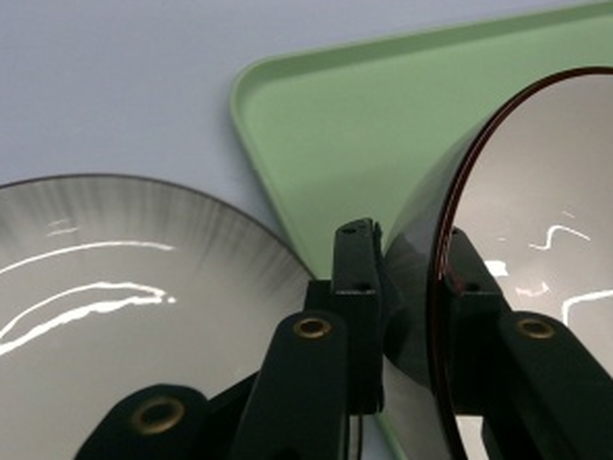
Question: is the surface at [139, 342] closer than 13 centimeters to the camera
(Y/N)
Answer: N

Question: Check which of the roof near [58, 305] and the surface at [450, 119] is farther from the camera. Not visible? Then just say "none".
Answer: none

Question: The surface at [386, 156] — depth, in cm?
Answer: 25.3

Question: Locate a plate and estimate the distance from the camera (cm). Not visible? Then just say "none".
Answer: [69, 330], 18.2 centimeters

